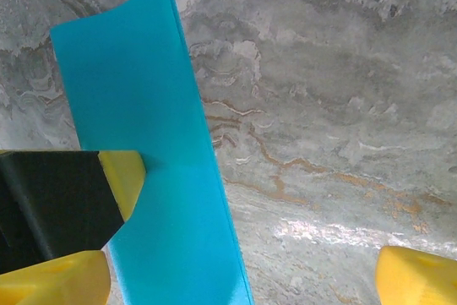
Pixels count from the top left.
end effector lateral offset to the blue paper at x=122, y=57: 0.07 metres left
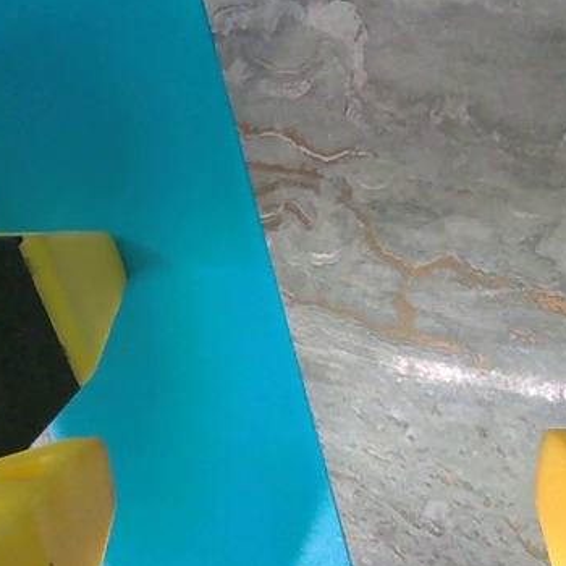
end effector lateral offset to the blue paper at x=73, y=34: 0.07 metres left
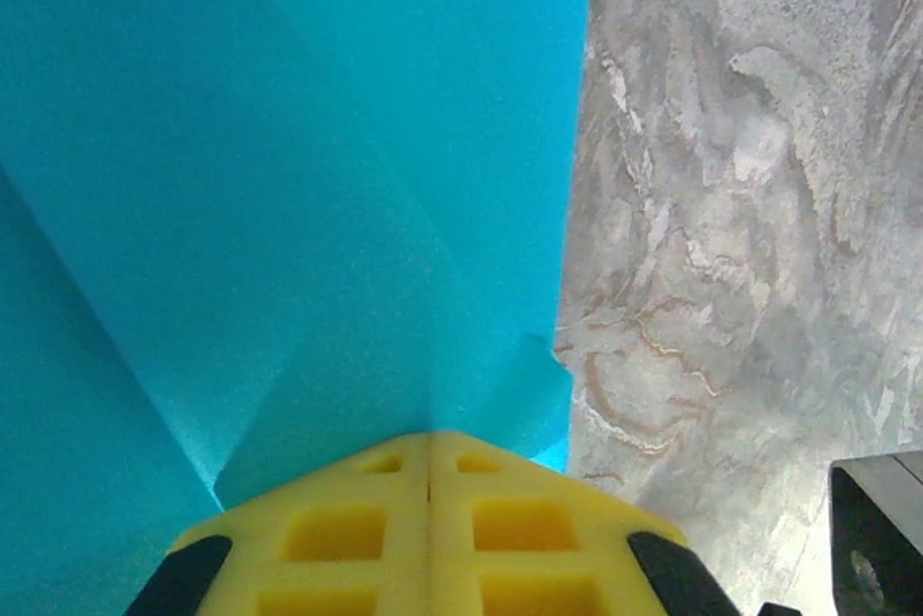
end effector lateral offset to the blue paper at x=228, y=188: 0.02 metres left
